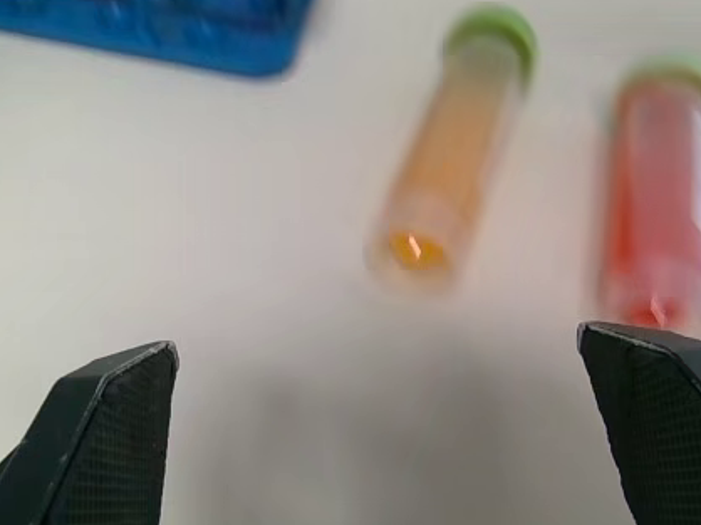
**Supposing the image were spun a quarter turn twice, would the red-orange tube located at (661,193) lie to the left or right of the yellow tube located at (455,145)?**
left

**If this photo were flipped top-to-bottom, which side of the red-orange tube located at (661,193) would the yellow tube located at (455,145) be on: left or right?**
left

